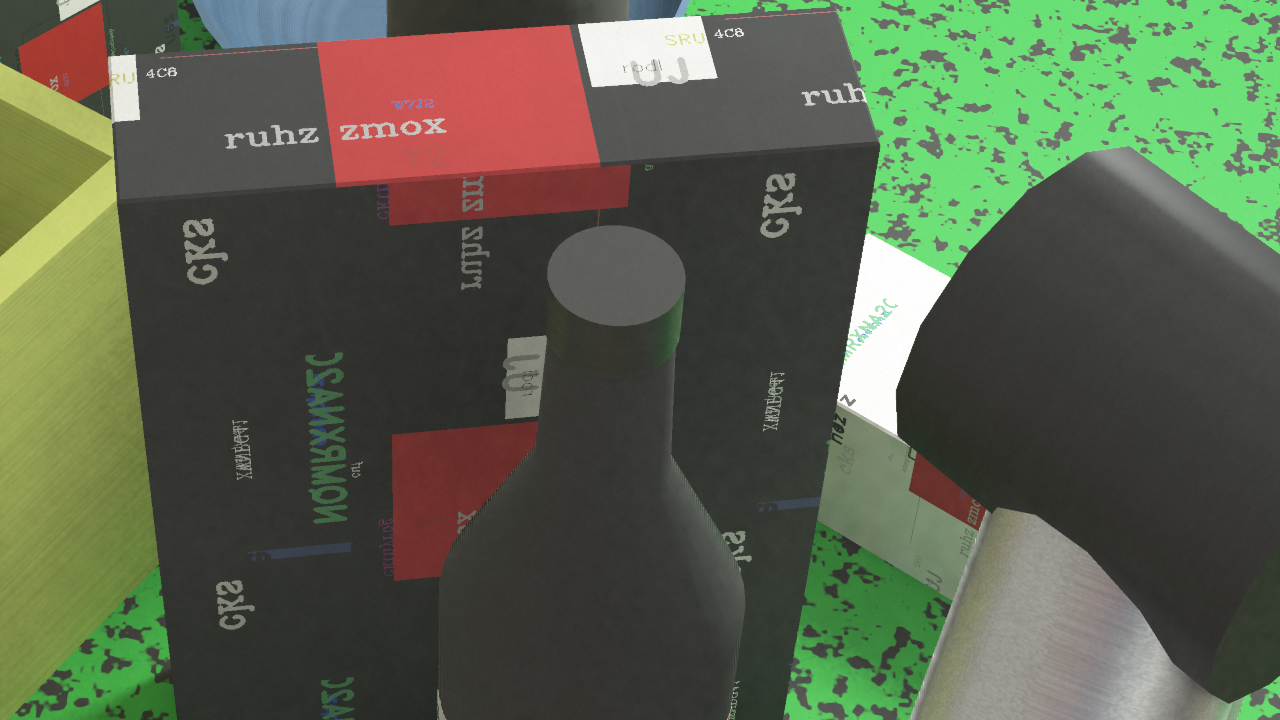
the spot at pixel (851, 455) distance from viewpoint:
35.8in
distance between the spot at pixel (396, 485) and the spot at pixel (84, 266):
4.5in
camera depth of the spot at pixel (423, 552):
30.8in
